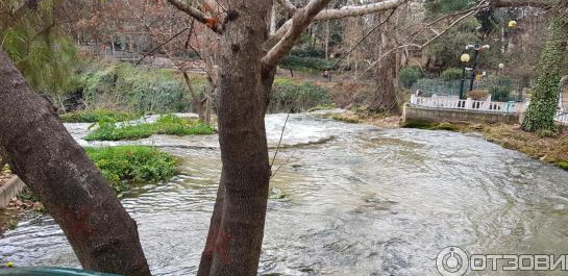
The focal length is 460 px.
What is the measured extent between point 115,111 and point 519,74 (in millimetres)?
18481

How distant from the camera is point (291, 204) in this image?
7241 millimetres

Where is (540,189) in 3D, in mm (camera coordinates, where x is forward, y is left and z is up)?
(8881, -4936, -984)

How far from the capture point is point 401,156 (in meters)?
11.5

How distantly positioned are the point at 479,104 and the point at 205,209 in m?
13.3

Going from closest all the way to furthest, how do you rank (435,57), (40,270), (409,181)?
(40,270)
(409,181)
(435,57)

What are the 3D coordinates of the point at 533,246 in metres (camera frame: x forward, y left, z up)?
(5.97, -3.22, -1.40)

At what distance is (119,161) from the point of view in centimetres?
853

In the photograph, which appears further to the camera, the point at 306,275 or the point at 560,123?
the point at 560,123

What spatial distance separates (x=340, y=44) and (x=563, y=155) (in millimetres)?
16260

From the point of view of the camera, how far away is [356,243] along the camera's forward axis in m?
5.79

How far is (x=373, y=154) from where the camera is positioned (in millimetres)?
11736

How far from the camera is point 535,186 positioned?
901cm

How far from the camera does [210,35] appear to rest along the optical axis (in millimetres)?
11533

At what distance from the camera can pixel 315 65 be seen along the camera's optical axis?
31.6 metres

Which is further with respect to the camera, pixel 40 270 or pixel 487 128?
pixel 487 128

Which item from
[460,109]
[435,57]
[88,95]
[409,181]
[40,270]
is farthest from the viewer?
[435,57]

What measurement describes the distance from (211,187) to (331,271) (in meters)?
3.68

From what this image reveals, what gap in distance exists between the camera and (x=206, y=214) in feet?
22.0

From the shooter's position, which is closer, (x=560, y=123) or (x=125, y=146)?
(x=125, y=146)

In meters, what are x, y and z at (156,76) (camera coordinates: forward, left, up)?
(20.98, 5.84, 2.82)

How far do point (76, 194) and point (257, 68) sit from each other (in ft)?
2.58

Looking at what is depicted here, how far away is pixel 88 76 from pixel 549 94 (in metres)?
18.6
